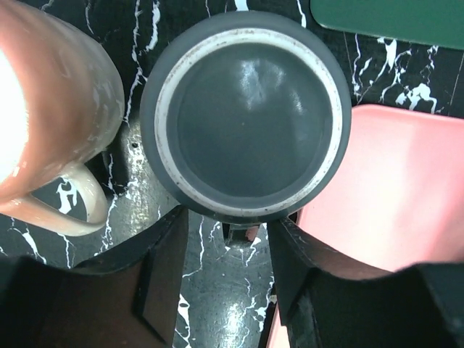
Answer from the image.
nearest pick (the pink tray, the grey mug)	grey mug
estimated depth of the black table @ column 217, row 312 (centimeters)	23.7
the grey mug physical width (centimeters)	8.2
